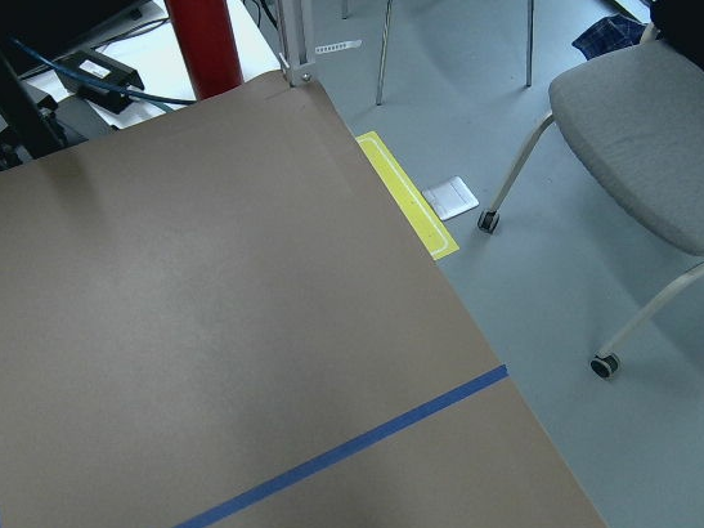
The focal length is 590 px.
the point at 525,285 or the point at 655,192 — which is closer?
the point at 655,192

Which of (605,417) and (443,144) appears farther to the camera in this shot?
(443,144)

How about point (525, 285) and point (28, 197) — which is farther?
point (525, 285)

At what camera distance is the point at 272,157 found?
603 mm

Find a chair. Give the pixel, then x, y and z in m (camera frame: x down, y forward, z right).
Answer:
(655, 137), at (-0.239, 1.132, 0.573)

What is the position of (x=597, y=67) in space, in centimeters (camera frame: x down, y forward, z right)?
(-40.2, 123.0, 50.3)

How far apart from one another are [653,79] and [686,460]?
0.788 m

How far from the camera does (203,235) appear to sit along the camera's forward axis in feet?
1.828

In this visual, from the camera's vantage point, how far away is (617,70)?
122.4cm

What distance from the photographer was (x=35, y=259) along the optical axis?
0.547 metres

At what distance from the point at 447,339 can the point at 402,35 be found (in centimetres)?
165.7

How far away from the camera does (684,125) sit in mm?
1146

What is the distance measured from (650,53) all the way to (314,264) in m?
1.059

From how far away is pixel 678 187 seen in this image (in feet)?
3.513

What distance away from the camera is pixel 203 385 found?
1.583 feet

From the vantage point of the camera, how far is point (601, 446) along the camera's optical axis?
1255mm

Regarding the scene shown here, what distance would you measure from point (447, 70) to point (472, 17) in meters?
0.267

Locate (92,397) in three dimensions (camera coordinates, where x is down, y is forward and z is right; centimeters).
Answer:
(10.8, 47.9, -21.1)
